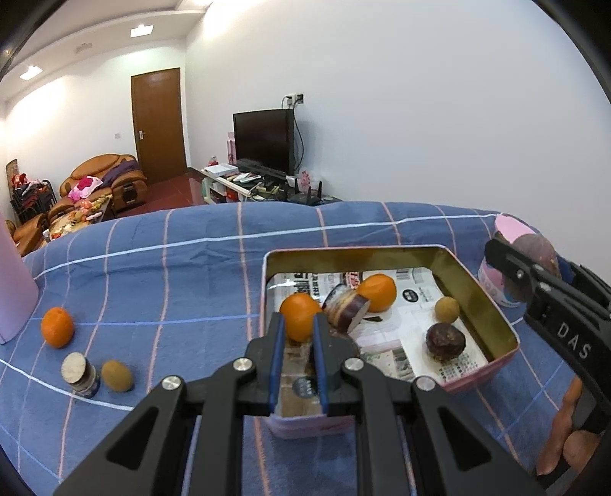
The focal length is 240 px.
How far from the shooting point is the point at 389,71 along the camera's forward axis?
0.780 metres

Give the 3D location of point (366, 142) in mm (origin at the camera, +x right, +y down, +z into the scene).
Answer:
(354, -621, 1082)

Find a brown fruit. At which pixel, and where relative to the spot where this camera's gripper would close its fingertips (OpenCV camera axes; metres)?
[117,376], offset (-0.140, 0.055, -0.007)

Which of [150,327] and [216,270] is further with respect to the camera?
[216,270]

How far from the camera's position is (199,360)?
0.167 metres

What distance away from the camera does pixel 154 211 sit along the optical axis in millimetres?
2399

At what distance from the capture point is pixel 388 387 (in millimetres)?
65

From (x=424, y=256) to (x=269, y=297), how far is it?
174 mm

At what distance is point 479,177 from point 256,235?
963mm

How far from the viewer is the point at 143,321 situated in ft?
0.632

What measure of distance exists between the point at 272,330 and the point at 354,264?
15.3 cm

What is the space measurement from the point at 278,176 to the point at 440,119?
3.425 feet

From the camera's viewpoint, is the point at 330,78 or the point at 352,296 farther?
the point at 330,78

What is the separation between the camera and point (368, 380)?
6.8 cm

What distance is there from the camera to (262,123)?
141.1 centimetres

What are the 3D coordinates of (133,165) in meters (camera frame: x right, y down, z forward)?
(-2.307, -1.338, 2.469)

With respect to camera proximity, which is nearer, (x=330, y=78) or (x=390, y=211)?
(x=390, y=211)

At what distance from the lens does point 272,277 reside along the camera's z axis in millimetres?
229
